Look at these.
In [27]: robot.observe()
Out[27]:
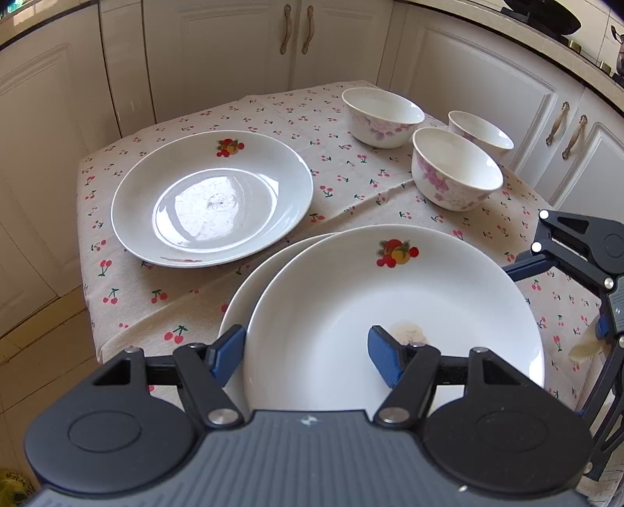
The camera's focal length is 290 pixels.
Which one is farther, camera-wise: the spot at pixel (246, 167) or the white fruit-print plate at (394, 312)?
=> The spot at pixel (246, 167)
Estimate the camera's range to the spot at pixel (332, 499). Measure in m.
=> 0.034 m
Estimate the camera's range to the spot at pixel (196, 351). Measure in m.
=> 0.103 m
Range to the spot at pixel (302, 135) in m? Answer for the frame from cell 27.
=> 0.348 m
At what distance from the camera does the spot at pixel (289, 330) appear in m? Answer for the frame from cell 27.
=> 0.152 m
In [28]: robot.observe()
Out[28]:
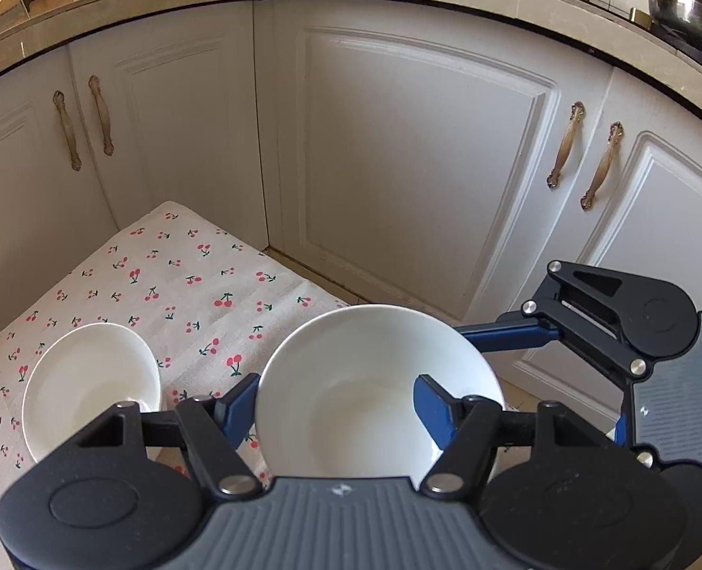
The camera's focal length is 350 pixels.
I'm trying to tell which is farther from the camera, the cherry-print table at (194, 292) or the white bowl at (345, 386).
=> The cherry-print table
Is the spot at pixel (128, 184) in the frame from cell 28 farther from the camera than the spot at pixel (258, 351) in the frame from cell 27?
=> Yes
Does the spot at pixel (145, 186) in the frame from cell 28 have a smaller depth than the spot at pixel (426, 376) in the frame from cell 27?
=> No
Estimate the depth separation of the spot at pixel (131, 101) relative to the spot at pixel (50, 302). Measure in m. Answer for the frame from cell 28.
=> 0.181 m
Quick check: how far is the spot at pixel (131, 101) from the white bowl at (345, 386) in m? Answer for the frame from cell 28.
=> 0.570 m
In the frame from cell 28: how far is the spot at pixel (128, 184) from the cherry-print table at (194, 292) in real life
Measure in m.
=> 0.399 m
